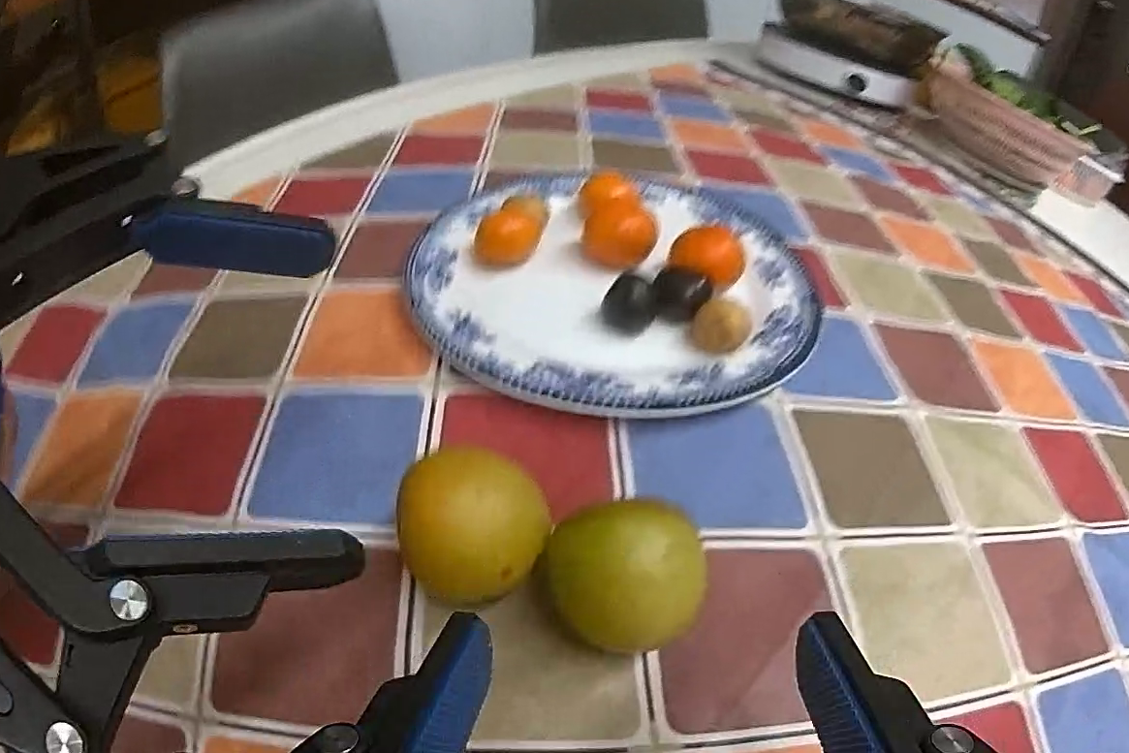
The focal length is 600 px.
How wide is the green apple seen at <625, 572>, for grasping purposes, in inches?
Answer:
Approximately 1.9 in.
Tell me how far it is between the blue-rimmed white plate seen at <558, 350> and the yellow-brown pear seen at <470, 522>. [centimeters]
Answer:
They're about 12.5 cm apart.
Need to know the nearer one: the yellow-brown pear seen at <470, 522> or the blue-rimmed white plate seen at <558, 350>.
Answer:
The nearer one is the yellow-brown pear.
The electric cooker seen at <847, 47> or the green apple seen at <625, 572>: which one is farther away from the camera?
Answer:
That's the electric cooker.
